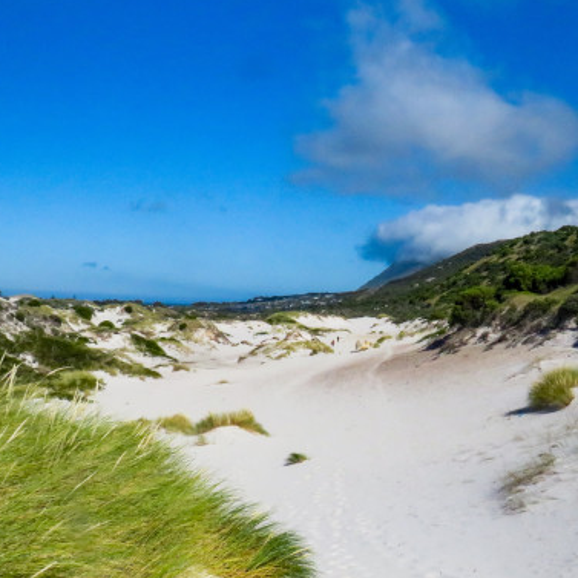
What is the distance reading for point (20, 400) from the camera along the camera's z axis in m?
5.75

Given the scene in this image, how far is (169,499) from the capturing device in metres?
4.22

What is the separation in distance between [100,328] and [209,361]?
7.56 metres

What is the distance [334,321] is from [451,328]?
38675 millimetres

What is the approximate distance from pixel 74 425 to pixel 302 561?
2.29 meters

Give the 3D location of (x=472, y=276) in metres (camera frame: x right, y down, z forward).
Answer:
(16.26, -1.04, 51.64)

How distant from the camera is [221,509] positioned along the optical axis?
5256 millimetres

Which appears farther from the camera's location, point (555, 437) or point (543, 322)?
point (543, 322)

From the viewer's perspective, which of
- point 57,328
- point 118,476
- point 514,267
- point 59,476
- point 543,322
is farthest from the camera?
point 57,328

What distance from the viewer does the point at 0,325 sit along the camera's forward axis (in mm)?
31769

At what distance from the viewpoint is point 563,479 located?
829 cm

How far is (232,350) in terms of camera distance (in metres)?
48.6

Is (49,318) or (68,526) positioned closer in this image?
(68,526)

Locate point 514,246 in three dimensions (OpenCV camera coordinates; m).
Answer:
(21.54, -4.05, 55.64)

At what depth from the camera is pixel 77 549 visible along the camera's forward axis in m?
2.93

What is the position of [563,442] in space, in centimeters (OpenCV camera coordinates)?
(481, 269, 1011)

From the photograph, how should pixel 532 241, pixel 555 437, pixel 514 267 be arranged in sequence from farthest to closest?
pixel 532 241 > pixel 514 267 > pixel 555 437

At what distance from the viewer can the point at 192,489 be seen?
4.92 m

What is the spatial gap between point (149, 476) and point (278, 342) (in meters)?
40.6

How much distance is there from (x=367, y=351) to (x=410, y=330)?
1304cm

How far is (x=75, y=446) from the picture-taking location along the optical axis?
4546 mm

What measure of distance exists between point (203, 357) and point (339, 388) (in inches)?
859

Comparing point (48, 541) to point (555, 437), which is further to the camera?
point (555, 437)
